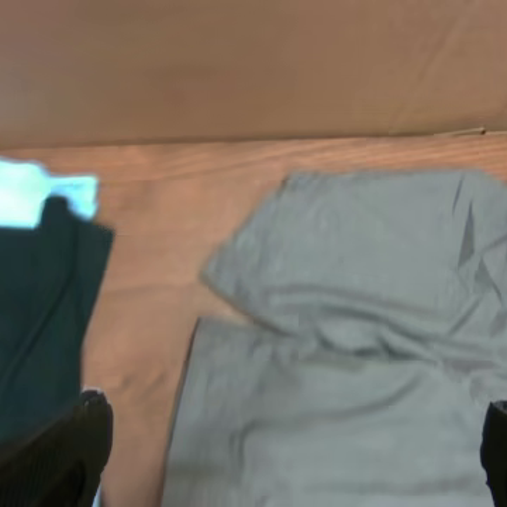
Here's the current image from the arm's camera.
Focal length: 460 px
| the cloth at (x=437, y=300) depth estimate | 51.0 cm |
| the cloth at (x=437, y=300) left-right relation to gripper | right |
